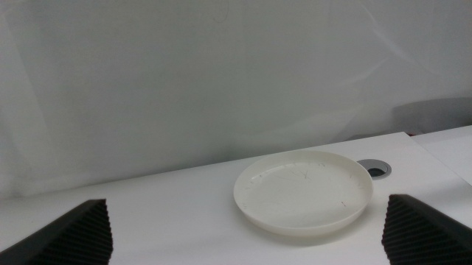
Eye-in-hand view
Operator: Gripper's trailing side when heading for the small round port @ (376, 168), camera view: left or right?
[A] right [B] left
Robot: B
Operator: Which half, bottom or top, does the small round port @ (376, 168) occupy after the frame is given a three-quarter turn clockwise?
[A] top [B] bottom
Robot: A
